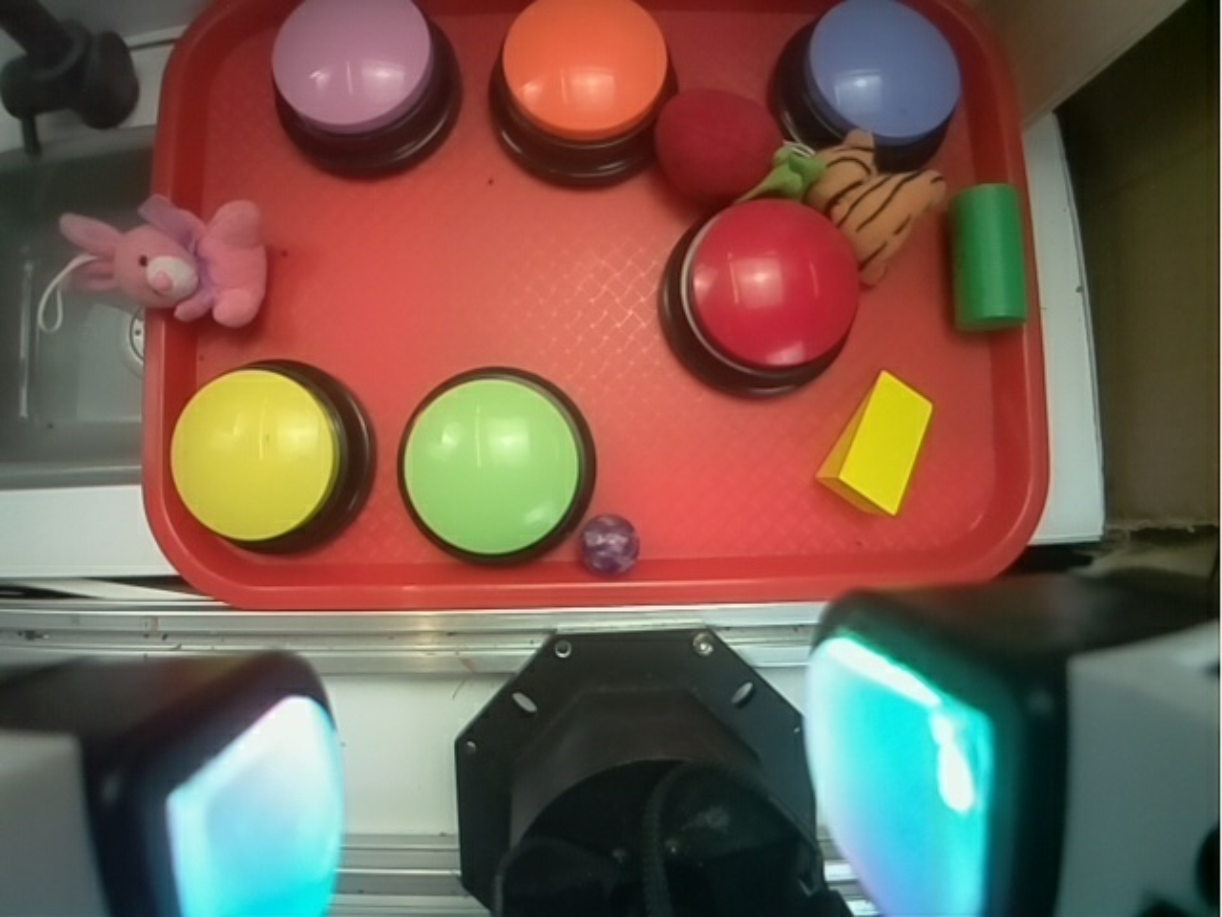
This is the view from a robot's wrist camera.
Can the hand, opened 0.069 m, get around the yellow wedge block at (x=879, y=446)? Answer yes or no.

yes

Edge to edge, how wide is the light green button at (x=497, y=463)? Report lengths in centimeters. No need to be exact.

8 cm

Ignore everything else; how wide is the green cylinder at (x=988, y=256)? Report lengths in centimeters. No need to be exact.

3 cm

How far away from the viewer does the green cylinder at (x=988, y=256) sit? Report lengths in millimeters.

270 mm

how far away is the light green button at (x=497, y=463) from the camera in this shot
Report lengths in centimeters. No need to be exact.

26 cm

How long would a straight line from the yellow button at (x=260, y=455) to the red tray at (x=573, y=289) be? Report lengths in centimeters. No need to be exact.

15 cm

